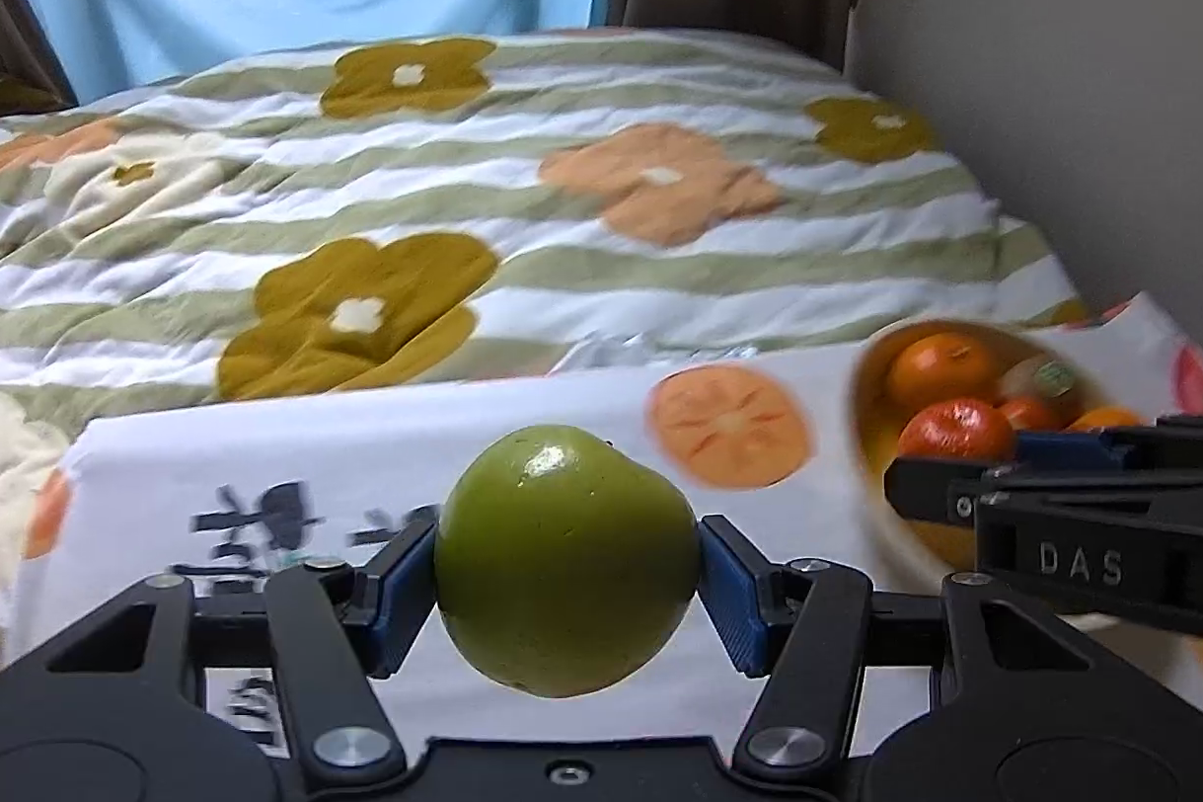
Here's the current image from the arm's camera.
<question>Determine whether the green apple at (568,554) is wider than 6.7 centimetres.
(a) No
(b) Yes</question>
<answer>a</answer>
